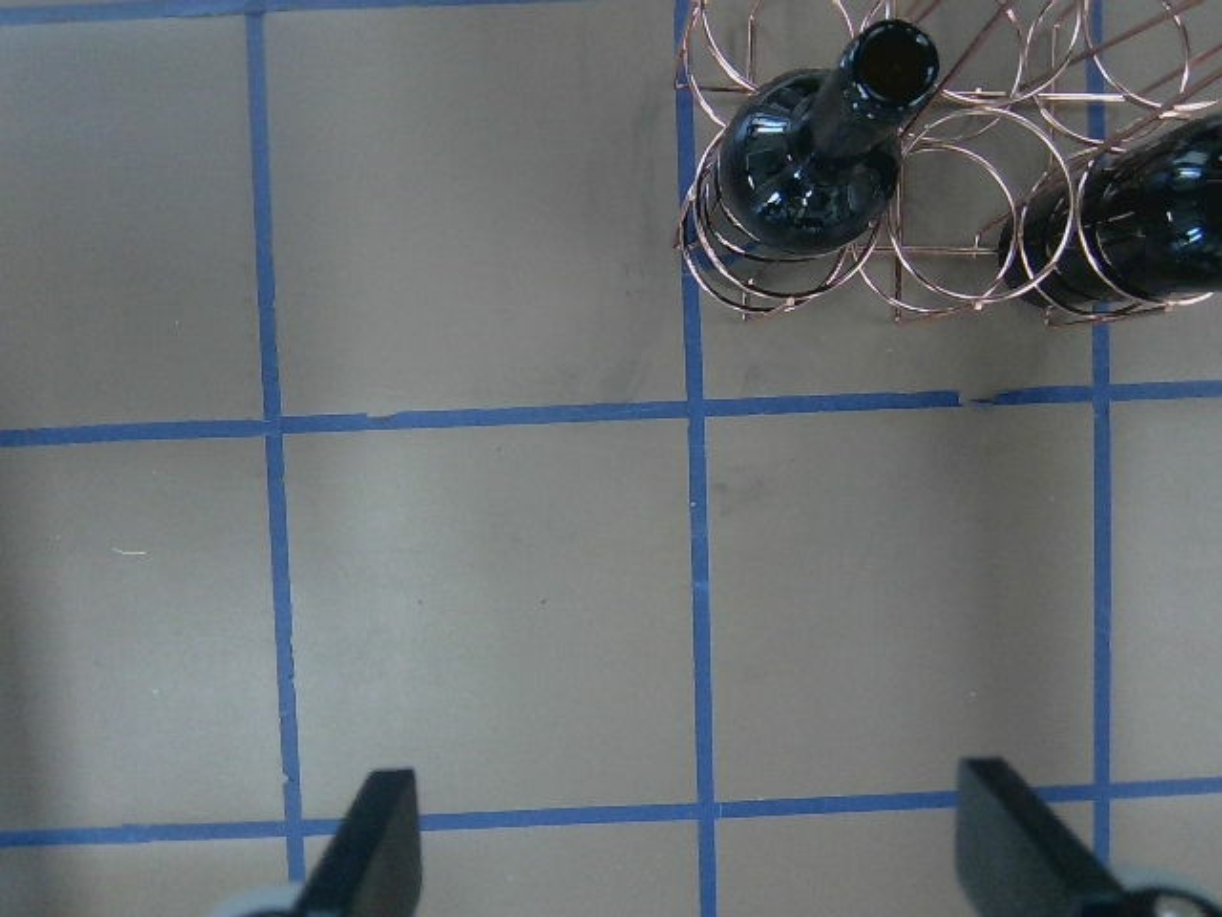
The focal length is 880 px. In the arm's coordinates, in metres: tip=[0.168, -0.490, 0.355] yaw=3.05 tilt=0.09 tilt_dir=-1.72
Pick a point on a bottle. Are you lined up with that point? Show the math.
Bottle: pixel (808, 157)
Spot straight below the gripper: (635, 558)
Offset right in the picture ≈ 0.061 m
Offset up in the picture ≈ 0.165 m
Picture right, in the arm's axes = (cos(yaw), sin(yaw)) = (cos(3.05), sin(3.05)) = (-0.996, 0.091)
Picture up, in the arm's axes = (-sin(yaw), cos(yaw)) = (-0.091, -0.996)
Move = offset right × picture right + offset up × picture up = 0.061 × (-0.996, 0.091) + 0.165 × (-0.091, -0.996) = (-0.076, -0.159) m
Goal = tip + move = (0.168, -0.490) + (-0.076, -0.159) = (0.092, -0.649) m
Distance to move = √((-0.076)² + (-0.159)²) = 0.176 m
Lined up (within 0.02 m)? 0.176 ≥ 0.02, so no
